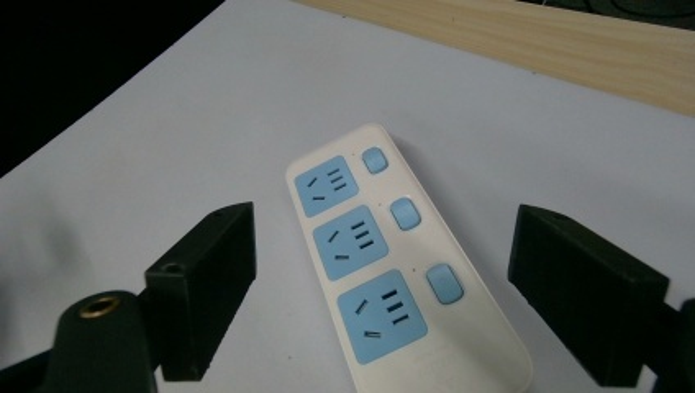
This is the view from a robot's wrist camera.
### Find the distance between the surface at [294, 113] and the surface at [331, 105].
About 1.4 inches

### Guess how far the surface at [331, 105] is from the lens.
About 11.6 inches

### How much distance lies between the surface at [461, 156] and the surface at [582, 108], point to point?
About 3.1 inches

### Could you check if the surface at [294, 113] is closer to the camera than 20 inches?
Yes

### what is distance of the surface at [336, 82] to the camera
About 12.2 inches

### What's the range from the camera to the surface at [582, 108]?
About 8.7 inches

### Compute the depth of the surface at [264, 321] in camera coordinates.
About 8.4 inches

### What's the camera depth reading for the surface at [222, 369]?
About 8.1 inches

